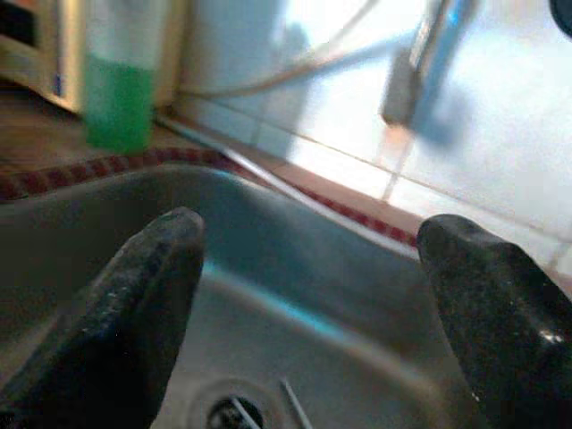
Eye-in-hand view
<question>Identify whichever of point (365, 337) and point (151, 44) lies farther from the camera. Answer in JSON.</question>
<answer>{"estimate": "point (365, 337)"}</answer>
<question>Can you tell how far point (27, 170) is from the camera? Use cm. Round it. Answer in JSON.</question>
<answer>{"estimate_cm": 27}</answer>
<question>camera distance: point (466, 28) less than point (96, 290)? Answer in JSON.</question>
<answer>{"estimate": false}</answer>
<question>dist point (287, 42) to point (27, 170)? Use cm. Round it. Answer in JSON.</question>
<answer>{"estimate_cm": 30}</answer>
<question>In the actual world, point (151, 44) is how far from point (365, 337)? Use cm. Round it. Answer in JSON.</question>
<answer>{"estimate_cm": 36}</answer>
